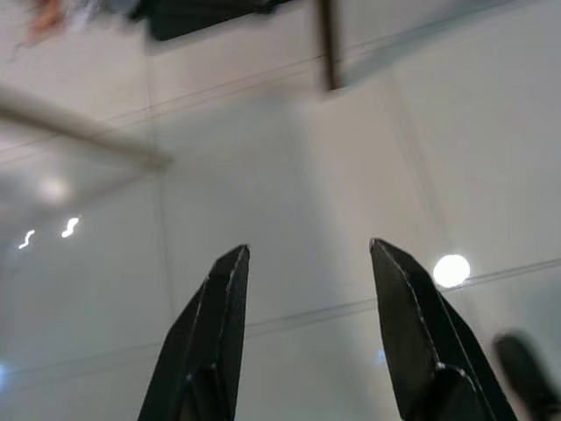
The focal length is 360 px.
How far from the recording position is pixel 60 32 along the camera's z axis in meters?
1.048

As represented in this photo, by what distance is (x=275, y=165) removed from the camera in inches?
31.38

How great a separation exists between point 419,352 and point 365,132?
0.744 m

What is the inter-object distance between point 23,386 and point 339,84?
3.190ft

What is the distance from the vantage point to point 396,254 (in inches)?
3.75

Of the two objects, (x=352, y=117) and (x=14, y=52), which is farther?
(x=14, y=52)

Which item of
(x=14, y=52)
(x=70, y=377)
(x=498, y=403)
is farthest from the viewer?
(x=14, y=52)

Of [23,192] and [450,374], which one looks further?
[23,192]

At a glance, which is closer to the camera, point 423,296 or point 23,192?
point 423,296

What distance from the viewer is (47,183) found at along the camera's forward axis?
895 millimetres

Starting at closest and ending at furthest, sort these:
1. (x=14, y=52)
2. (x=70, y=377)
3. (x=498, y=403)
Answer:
(x=498, y=403) < (x=70, y=377) < (x=14, y=52)

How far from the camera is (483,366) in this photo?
0.067 meters

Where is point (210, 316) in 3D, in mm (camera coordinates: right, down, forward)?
(-15, 23, 78)

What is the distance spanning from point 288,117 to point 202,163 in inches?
8.93

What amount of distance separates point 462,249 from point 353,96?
0.400 m

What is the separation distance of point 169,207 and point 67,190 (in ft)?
0.929

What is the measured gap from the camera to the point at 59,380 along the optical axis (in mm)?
769

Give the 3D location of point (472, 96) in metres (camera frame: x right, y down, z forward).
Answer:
(0.418, -0.249, 0.768)

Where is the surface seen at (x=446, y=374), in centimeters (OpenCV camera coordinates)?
(3.1, 3.1, 6.6)

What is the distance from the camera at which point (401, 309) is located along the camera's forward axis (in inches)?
3.33

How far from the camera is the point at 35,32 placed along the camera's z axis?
41.39 inches

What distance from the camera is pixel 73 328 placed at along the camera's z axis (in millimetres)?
788

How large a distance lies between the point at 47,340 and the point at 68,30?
86.6cm
